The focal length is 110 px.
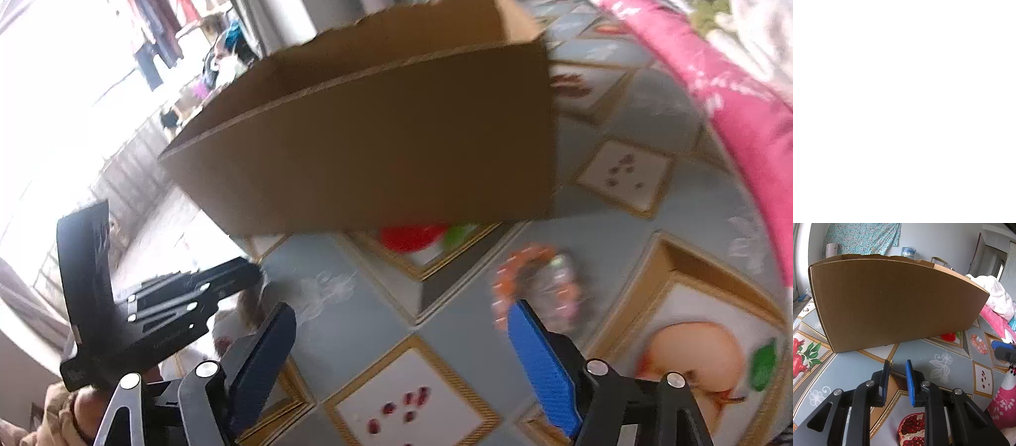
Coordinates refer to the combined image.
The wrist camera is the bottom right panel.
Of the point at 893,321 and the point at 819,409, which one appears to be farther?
the point at 893,321

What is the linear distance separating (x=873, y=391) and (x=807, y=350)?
131mm

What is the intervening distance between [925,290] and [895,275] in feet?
0.125

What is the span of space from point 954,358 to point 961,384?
0.047 m

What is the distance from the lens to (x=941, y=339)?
7.50 inches

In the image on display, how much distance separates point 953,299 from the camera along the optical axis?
12.8cm

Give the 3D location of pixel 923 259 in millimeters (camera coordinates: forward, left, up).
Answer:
(1717, -421, 1518)

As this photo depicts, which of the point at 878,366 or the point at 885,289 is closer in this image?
the point at 885,289

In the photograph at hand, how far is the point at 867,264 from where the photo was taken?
0.209 feet

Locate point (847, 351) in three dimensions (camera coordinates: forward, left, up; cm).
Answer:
(12.7, 7.6, -2.2)

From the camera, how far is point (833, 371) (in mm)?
104

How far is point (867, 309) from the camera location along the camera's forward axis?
9.6 cm

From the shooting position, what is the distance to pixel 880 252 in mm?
1455

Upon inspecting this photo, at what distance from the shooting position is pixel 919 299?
11.0cm

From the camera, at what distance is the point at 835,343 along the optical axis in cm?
10.8

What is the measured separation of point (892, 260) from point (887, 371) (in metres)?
0.287

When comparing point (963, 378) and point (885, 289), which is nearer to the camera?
point (885, 289)
